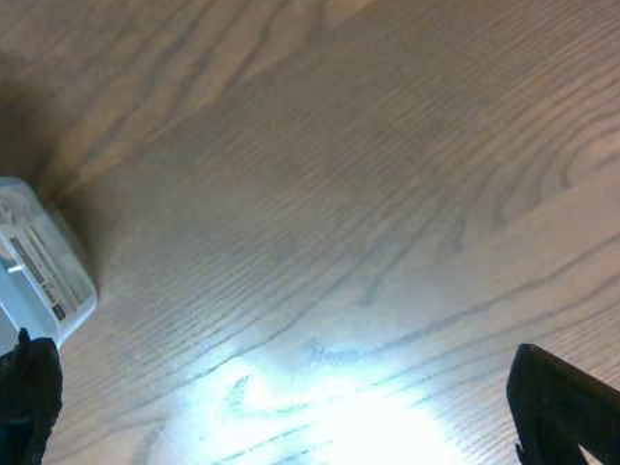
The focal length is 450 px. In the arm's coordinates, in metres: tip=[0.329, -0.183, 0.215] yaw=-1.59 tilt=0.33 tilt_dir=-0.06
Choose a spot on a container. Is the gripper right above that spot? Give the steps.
Container: at (32, 293)
Spot straight below the gripper: (281, 230)
Gap right in the image ≈ -0.136 m
Gap up in the image ≈ -0.025 m
Image right, in the arm's axes = (cos(yaw), sin(yaw)) = (cos(-1.59), sin(-1.59)) = (-0.019, -1.000)
Image up, in the arm's axes = (-sin(yaw), cos(yaw)) = (1.000, -0.019)
Move = gap right · image right + gap up · image up = -0.136 · (-0.019, -1.000) + (-0.025) · (1.000, -0.019) = (-0.022, 0.136) m
New position = tip + move = (0.329, -0.183) + (-0.022, 0.136) = (0.307, -0.047) m
Distance to move = √((-0.022)² + 0.136²) = 0.138 m
Lined up (within 0.02 m)? 0.138 ≥ 0.02, so no
